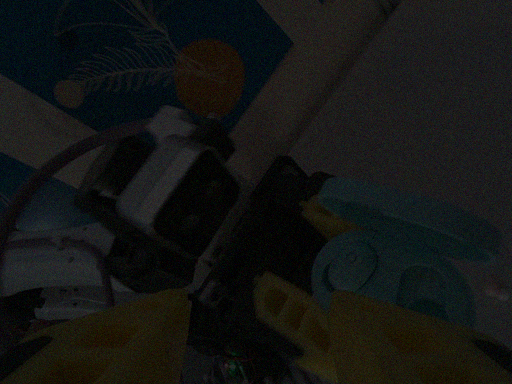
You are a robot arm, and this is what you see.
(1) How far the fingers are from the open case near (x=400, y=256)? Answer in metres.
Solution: 0.057 m
